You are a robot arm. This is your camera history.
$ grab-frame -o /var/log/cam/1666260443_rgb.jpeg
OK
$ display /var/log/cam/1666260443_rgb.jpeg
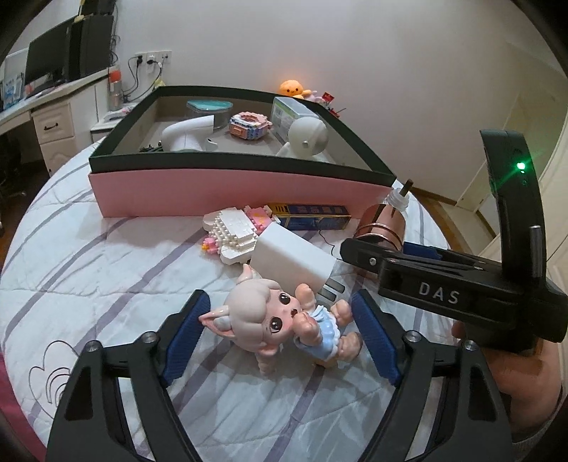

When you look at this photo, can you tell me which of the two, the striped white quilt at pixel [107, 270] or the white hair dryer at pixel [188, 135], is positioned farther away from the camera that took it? The white hair dryer.
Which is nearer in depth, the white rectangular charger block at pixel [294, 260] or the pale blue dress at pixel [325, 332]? The pale blue dress.
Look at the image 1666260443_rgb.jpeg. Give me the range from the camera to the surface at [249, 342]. 0.093 m.
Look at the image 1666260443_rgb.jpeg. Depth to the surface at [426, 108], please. 1.329 m.
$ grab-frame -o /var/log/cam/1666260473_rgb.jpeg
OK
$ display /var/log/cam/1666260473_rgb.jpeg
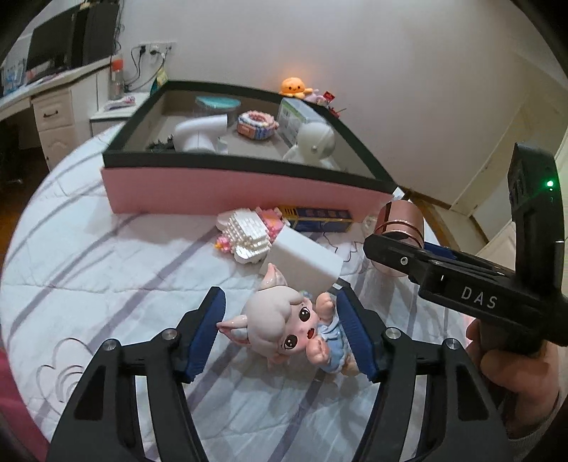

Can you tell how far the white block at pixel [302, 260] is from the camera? 0.141 m.
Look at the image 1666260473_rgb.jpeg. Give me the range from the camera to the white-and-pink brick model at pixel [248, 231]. 0.155 m.
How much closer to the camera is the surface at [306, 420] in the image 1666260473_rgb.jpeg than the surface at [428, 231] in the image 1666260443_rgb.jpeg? 0.156 m.
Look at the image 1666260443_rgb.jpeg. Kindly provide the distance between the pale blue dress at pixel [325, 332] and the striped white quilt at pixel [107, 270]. 0.149 m.
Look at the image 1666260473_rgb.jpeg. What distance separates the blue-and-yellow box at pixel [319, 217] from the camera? 0.201 m.
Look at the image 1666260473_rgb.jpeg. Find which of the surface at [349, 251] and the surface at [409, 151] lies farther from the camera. The surface at [409, 151].
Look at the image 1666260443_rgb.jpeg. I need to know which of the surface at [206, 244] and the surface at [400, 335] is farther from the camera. The surface at [206, 244].
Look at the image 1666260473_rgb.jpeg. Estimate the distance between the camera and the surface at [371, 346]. 0.068 m.
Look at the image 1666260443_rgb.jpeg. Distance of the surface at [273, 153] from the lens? 0.272 m.
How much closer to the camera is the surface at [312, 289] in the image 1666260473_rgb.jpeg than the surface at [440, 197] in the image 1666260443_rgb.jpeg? 2.051 m.
